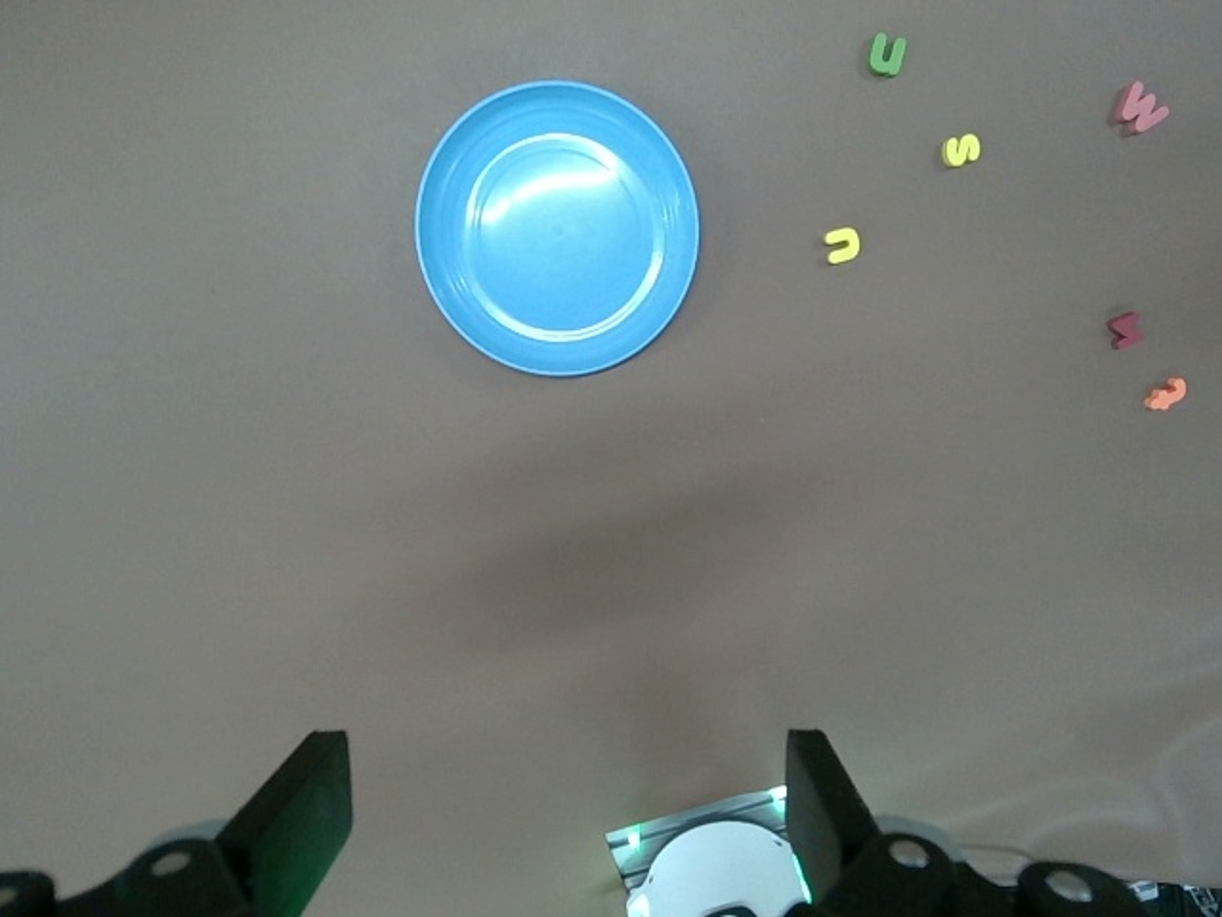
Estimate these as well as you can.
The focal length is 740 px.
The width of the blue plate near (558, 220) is 196 mm.
